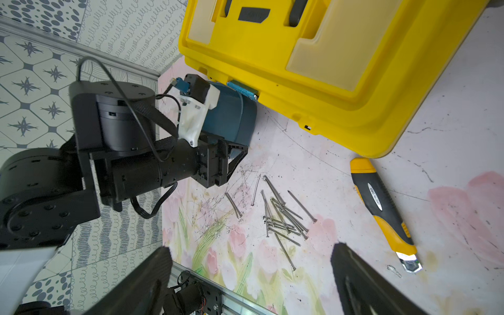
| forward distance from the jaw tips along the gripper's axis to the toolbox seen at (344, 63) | 9.5 cm |
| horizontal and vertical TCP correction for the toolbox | Right: 7.4 cm; up: 8.5 cm |
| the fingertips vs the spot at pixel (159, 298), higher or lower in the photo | Higher |
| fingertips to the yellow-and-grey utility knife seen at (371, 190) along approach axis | 14.6 cm |
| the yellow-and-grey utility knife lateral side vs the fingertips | Right |
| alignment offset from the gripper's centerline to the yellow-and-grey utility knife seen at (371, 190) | Right: 17.6 cm; down: 7.1 cm |
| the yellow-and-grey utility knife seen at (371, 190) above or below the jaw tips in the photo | Above |
